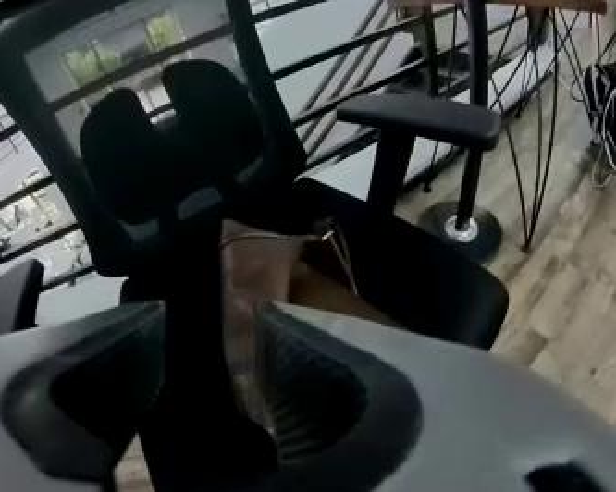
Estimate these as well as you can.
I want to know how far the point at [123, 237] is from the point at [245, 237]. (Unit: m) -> Around 0.253 metres, point to point.
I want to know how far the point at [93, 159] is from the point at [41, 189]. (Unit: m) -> Around 0.445 metres, point to point.
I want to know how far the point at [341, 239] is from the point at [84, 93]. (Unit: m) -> Around 0.461 metres, point to point.
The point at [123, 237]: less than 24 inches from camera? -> yes
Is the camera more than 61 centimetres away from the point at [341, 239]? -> no
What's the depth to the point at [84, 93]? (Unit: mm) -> Looks like 291 millimetres.
